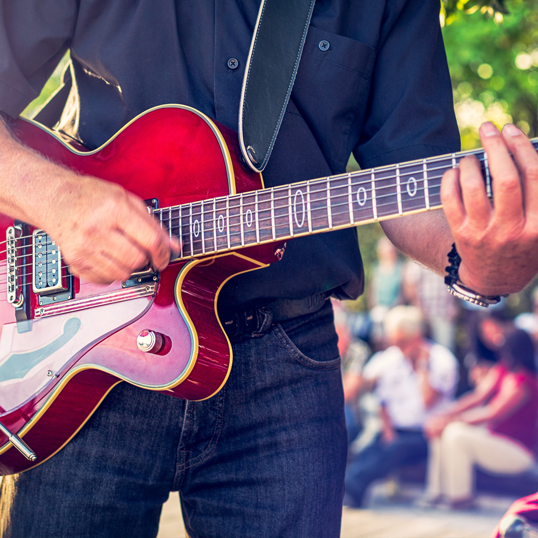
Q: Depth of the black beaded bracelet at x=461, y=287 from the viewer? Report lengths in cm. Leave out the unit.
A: 83.1
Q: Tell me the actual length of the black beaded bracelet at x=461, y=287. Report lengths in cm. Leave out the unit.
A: 6.5
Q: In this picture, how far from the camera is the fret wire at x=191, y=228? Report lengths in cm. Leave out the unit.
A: 88.7
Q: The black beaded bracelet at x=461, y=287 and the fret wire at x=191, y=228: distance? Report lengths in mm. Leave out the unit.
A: 282
